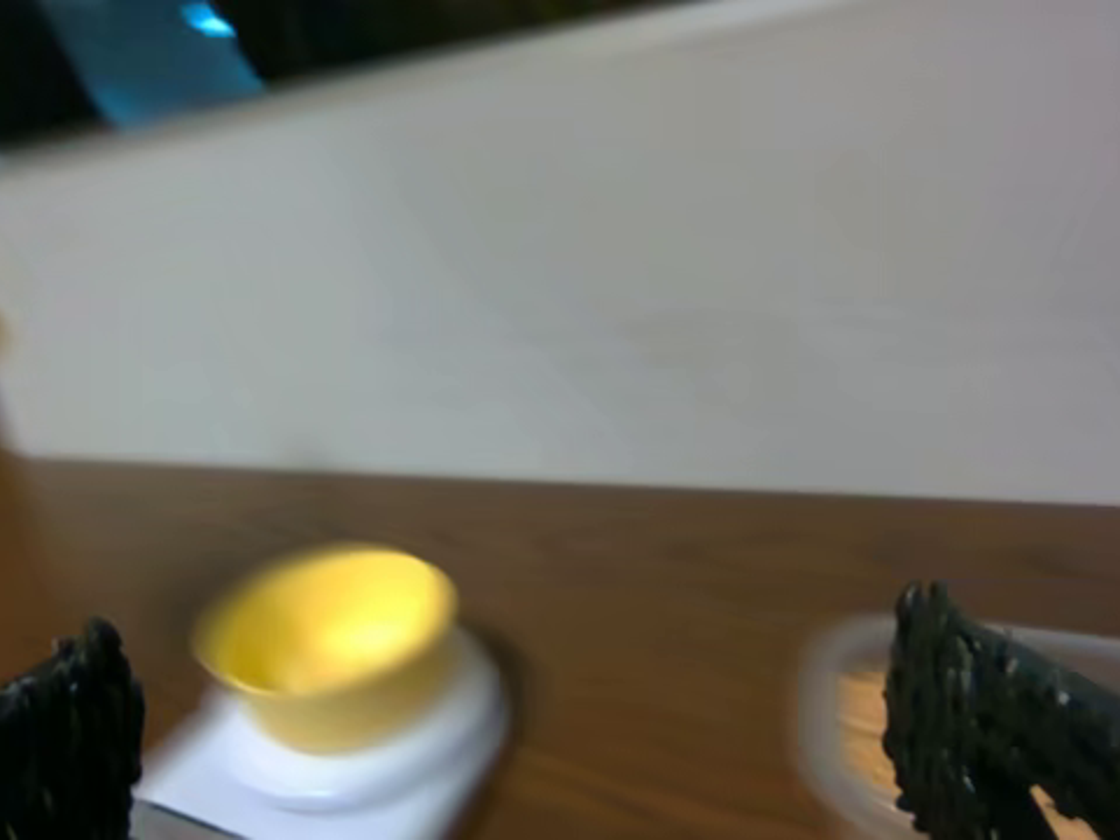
46 mm wide hole, the pale yellow-green bowl pass or not
Write 1 for yes and 0 for no. 0
The white scale or the pale yellow-green bowl: which one is nearer the camera? The white scale
